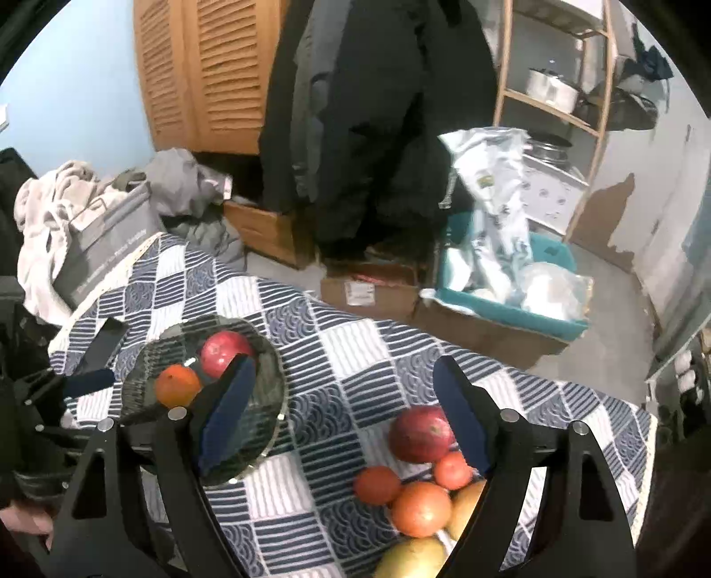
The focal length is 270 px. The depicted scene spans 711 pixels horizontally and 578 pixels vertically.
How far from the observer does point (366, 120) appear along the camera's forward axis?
419 millimetres

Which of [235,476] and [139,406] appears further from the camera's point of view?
[139,406]

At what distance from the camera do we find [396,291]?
73.2cm

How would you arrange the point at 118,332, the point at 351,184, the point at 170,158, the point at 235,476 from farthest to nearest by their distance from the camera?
1. the point at 170,158
2. the point at 351,184
3. the point at 118,332
4. the point at 235,476

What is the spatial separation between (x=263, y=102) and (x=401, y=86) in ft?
1.242

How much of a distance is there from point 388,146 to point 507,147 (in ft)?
0.816

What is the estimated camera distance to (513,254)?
0.463 meters

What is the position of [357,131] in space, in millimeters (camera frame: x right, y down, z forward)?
(23, -275, 429)

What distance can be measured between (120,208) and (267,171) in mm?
374

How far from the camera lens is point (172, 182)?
67.6cm

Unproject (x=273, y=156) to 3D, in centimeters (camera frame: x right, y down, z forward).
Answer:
(-16.5, -31.0, 58.2)

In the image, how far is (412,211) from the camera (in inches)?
22.77

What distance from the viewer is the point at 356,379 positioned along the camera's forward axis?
0.322m

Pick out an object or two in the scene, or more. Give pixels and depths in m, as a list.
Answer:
- dark red apple (420, 434): 0.239 m
- teal bin (509, 311): 0.436 m

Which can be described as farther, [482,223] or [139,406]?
[482,223]

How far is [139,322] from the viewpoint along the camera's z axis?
0.396 meters

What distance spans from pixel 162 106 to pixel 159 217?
1.903 feet

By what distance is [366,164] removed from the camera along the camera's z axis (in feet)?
1.627
